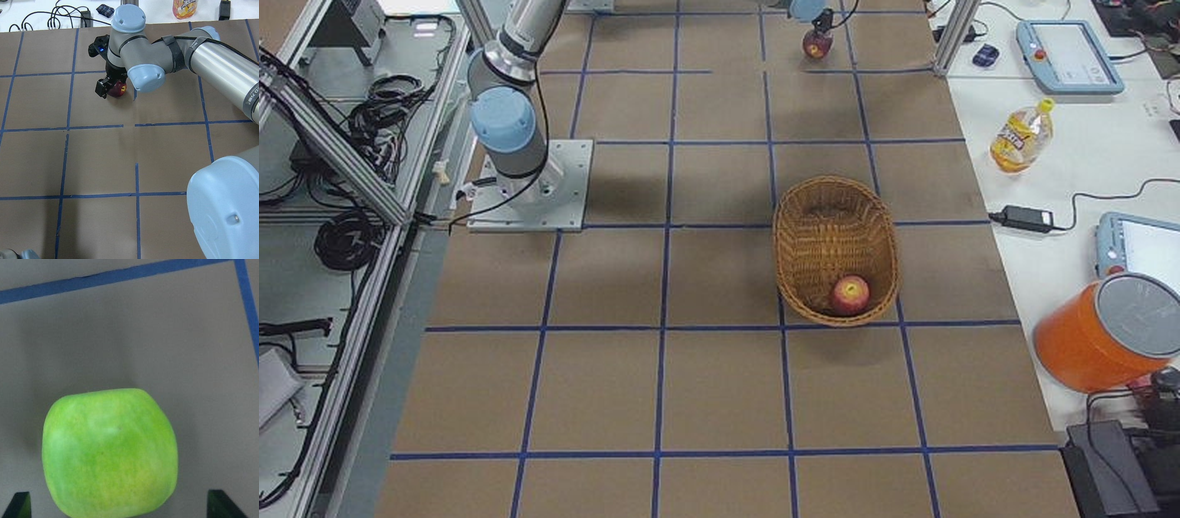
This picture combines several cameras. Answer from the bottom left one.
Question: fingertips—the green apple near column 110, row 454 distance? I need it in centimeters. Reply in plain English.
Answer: The straight-line distance between the gripper tips and the green apple near column 110, row 454 is 2.4 centimeters.

